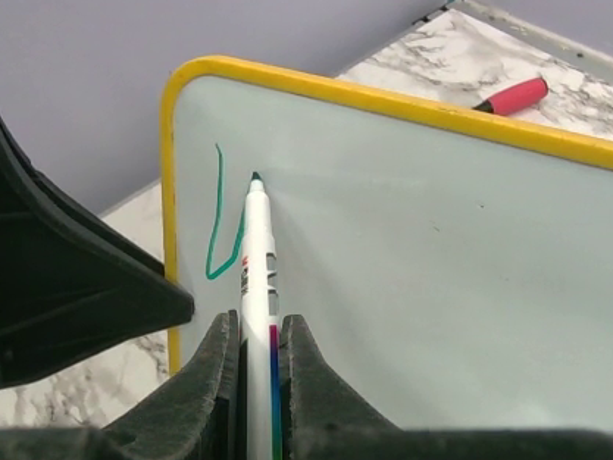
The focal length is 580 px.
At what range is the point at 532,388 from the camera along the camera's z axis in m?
0.170

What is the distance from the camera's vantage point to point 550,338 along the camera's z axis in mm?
162

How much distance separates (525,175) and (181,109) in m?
0.119

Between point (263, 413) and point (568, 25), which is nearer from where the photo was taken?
point (263, 413)

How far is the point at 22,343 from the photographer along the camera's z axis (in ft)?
0.638

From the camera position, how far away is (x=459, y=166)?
0.527 feet

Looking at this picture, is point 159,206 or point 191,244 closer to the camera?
point 191,244

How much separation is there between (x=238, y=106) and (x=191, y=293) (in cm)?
8.6

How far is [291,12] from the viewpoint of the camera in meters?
0.595

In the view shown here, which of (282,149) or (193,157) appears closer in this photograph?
(282,149)

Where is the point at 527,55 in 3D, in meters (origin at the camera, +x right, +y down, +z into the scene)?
(0.224, -0.178, 0.596)

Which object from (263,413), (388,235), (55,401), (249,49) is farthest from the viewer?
(249,49)

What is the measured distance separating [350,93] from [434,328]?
0.253 ft

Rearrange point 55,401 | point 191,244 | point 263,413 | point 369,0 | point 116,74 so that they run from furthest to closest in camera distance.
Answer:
1. point 369,0
2. point 116,74
3. point 55,401
4. point 191,244
5. point 263,413

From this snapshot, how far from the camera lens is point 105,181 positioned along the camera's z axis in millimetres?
569

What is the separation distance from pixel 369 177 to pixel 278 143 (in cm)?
3.4

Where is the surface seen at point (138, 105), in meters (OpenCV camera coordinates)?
(-0.159, -0.118, 0.546)

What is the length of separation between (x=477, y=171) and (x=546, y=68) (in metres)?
0.485

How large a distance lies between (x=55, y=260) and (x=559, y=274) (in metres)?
0.156

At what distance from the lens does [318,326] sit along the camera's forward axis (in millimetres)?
208

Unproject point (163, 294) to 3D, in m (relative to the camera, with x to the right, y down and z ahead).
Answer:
(-0.056, 0.026, 0.226)

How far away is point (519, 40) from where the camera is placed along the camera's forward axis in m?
0.624

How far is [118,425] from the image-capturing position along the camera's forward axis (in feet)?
0.264
